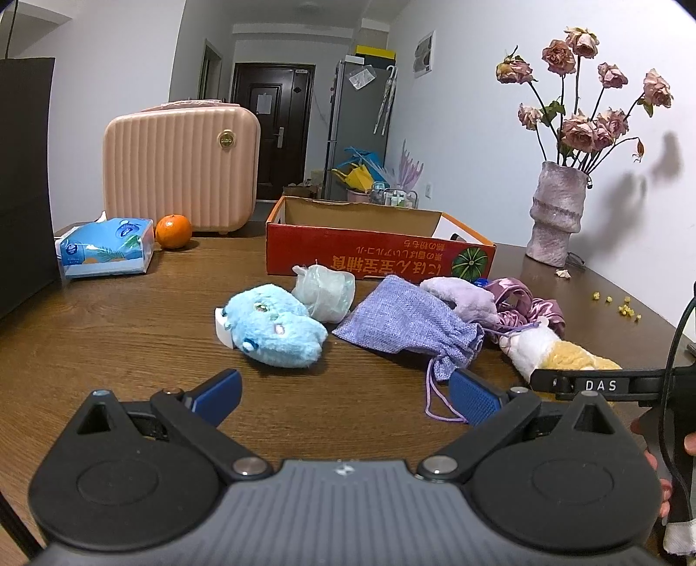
The estimated depth of the spot at [360, 115] from the camera is 275 cm.
The estimated depth of the spot at [422, 96] from the camera is 201 cm.
The estimated depth of the spot at [565, 244] from the camera is 64 cm.
The estimated depth of the spot at [276, 318] from the camera is 25 cm.
